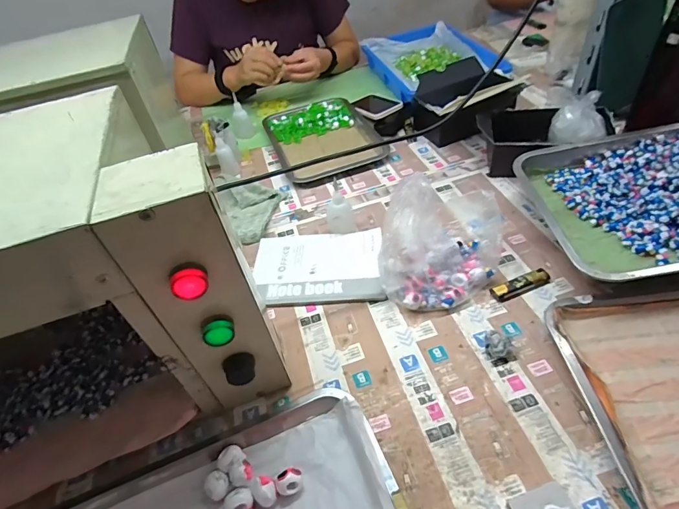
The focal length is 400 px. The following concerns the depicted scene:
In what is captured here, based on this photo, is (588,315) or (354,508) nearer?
(354,508)

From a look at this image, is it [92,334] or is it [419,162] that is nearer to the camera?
[92,334]

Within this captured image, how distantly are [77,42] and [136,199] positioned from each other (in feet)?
1.76

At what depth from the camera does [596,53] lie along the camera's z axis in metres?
0.62

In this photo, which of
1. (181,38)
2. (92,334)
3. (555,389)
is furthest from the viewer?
(181,38)

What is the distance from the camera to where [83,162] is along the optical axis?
1.084ft

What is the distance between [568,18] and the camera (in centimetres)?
77.9

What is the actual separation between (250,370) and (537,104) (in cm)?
76.9

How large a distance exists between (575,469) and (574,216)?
0.34m

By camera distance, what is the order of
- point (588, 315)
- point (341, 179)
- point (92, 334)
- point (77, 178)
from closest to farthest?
point (77, 178)
point (588, 315)
point (92, 334)
point (341, 179)

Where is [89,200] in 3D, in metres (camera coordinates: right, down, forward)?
(-0.177, -0.038, 0.286)

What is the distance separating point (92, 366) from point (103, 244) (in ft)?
0.97

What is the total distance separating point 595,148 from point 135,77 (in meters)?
0.69

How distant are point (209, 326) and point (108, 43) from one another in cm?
52.5

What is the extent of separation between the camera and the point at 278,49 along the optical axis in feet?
3.38

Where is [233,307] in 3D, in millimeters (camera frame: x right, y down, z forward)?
(-96, 48, 365)

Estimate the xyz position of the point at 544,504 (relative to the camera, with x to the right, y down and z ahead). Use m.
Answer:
(0.178, 0.217, 0.350)

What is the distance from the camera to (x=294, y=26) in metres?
1.00

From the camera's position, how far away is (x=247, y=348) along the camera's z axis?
1.350 ft

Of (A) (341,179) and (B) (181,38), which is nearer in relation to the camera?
(A) (341,179)

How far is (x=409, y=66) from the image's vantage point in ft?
3.29

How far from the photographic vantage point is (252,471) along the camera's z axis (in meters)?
0.39

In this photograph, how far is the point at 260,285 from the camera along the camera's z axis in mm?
576
